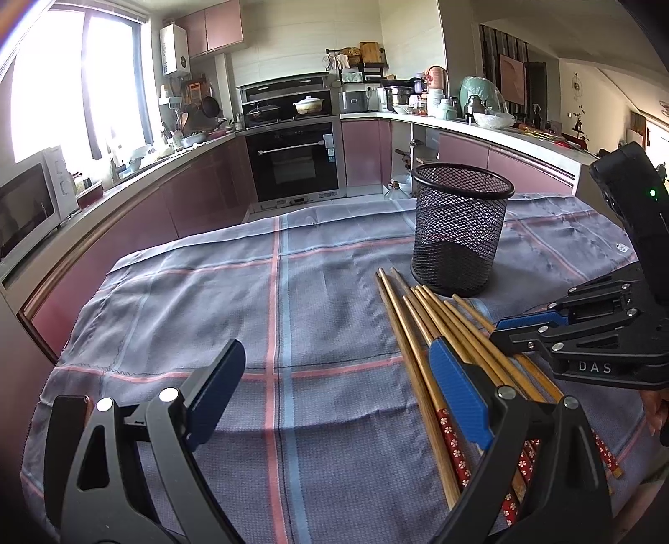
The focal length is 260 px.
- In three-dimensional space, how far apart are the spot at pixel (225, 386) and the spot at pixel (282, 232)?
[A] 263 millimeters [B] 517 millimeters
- A
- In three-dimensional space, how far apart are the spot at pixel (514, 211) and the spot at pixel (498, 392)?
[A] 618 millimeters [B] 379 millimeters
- B
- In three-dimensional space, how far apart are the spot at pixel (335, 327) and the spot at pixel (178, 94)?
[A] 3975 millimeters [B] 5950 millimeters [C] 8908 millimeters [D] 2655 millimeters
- D
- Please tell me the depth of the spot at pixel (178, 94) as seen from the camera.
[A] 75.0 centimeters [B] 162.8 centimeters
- B
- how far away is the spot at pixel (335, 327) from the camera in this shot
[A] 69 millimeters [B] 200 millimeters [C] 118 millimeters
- B
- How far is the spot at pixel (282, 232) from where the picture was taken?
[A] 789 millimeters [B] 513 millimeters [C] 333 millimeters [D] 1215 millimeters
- C
